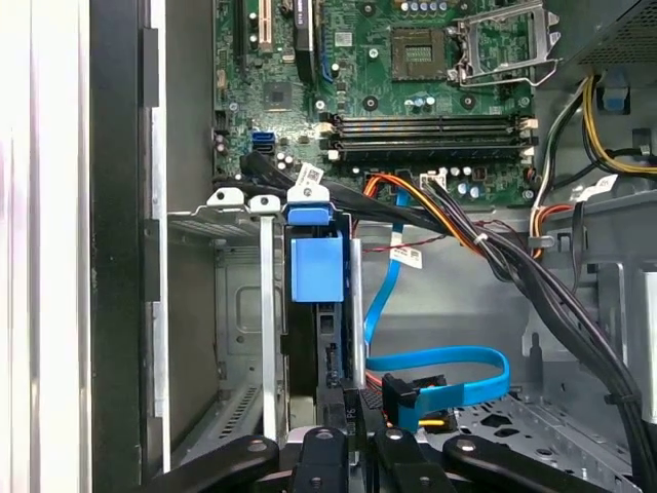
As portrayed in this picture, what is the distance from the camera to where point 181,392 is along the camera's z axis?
22.7 cm

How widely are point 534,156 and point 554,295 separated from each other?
0.454 feet

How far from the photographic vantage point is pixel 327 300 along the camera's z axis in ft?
0.549

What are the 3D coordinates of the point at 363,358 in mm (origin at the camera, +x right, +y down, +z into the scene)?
(16, 46, 178)

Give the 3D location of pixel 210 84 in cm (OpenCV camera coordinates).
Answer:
(-8.7, -12.7, 30.5)

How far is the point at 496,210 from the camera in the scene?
0.316 meters

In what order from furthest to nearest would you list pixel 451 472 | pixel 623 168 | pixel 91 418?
1. pixel 623 168
2. pixel 91 418
3. pixel 451 472

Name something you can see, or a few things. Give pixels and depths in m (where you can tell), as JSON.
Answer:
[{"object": "blue data cable", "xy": [443, 356]}, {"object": "disk", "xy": [316, 269], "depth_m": 0.167}]

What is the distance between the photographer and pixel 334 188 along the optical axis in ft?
0.795

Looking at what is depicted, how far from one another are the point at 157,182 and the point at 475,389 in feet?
0.491

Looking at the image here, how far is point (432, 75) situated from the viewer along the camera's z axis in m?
0.311

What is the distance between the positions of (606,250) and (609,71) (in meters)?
0.153

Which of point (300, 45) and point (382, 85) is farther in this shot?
point (382, 85)

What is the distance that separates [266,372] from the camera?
0.170 metres

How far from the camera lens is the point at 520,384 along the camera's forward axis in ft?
1.056

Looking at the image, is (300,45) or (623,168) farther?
(623,168)

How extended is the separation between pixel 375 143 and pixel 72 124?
0.659 ft

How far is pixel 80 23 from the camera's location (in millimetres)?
154
